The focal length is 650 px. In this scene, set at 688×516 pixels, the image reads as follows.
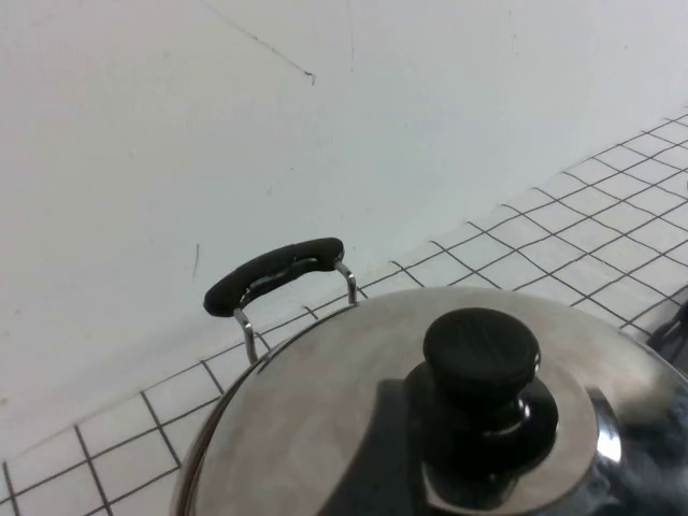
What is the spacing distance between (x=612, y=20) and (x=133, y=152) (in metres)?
0.50

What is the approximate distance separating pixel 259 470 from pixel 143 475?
0.24 meters

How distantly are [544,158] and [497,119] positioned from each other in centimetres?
10.9

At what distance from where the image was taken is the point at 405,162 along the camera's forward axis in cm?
56.3

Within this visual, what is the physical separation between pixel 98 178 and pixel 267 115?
123 mm

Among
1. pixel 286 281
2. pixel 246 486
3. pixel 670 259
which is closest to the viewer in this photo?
pixel 246 486

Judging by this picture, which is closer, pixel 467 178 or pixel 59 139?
pixel 59 139

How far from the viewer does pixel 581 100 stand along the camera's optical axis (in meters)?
0.68

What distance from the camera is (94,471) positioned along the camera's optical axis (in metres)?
0.44

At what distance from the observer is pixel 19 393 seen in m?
0.43

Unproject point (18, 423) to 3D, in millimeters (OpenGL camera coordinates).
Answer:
(-216, -105, -441)

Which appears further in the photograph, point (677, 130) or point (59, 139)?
point (677, 130)

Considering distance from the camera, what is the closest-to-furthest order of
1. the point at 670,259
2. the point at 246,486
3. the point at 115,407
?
the point at 246,486 < the point at 115,407 < the point at 670,259

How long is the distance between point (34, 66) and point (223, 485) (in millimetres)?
256

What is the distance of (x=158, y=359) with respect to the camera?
0.49 meters

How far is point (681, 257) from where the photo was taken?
0.59 meters

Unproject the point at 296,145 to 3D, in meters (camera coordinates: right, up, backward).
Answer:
(-0.032, 0.090, -0.482)

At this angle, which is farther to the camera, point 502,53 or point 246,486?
point 502,53

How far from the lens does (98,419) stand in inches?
18.77

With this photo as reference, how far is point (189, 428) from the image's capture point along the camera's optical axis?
1.529 feet

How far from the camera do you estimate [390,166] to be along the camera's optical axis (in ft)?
1.81

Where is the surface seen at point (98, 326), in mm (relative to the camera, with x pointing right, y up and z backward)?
(-165, -41, -447)
